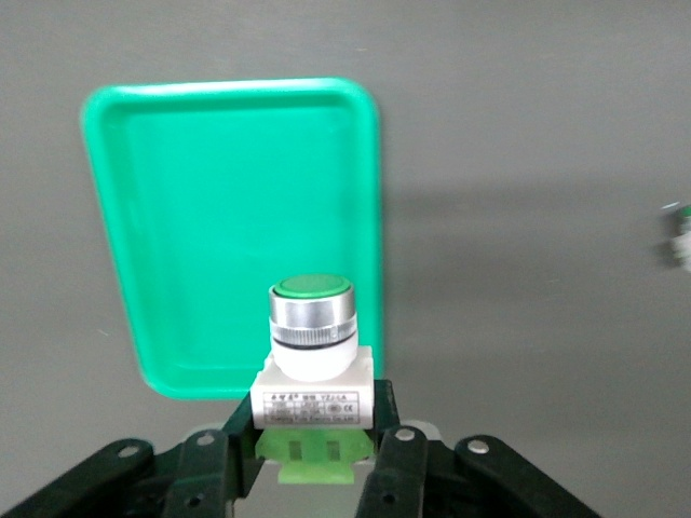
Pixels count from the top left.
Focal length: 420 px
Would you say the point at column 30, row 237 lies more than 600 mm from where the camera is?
No.
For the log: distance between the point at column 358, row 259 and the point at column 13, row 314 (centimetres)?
40.2 cm.
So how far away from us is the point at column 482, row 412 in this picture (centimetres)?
50.9 cm.
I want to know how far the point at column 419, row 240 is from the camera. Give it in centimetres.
43.4 cm.
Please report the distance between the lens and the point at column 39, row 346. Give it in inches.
19.3 in.
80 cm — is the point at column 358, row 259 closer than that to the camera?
Yes.
